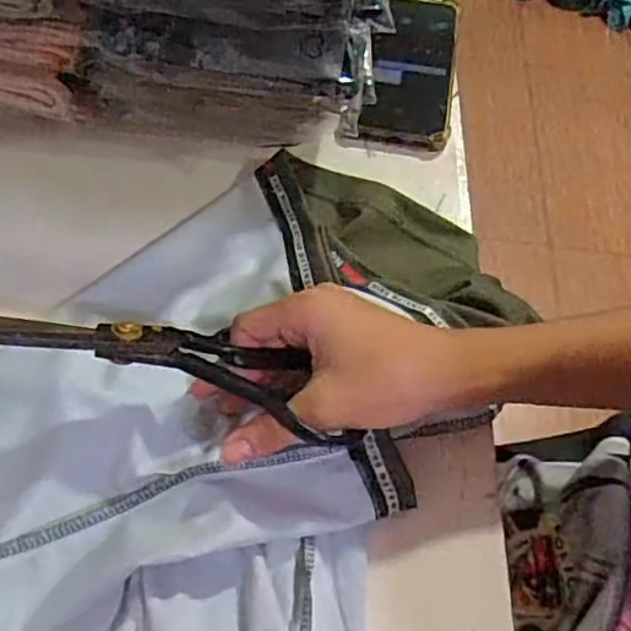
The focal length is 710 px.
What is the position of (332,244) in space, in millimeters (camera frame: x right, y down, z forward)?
(10, -50, 475)

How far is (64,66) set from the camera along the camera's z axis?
1.525ft

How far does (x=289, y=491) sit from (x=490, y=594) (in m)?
0.116

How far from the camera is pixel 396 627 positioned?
1.271 feet

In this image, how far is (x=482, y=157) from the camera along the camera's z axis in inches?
65.35

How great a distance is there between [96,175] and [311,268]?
0.181 metres

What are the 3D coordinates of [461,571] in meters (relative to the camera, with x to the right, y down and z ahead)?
(0.075, 0.131, 0.401)

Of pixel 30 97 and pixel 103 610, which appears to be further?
pixel 30 97

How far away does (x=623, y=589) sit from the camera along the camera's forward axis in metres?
0.435

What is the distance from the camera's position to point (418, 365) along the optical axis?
0.366m

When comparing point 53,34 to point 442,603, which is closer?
point 442,603

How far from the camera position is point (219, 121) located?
0.513 metres

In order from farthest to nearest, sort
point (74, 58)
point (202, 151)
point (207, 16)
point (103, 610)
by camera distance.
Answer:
point (202, 151) > point (74, 58) > point (207, 16) > point (103, 610)

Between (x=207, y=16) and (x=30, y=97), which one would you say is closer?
(x=207, y=16)

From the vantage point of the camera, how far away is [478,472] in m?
0.424

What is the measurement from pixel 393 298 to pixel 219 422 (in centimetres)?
13.2

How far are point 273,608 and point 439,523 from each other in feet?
0.334

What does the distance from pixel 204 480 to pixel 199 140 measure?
0.258 m

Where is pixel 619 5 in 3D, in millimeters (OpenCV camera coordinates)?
(802, -828, 1824)

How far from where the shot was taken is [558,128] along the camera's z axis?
5.587 feet

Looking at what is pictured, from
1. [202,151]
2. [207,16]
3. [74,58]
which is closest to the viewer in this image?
[207,16]

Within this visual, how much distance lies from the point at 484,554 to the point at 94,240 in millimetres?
310

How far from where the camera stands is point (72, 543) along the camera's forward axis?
0.380m
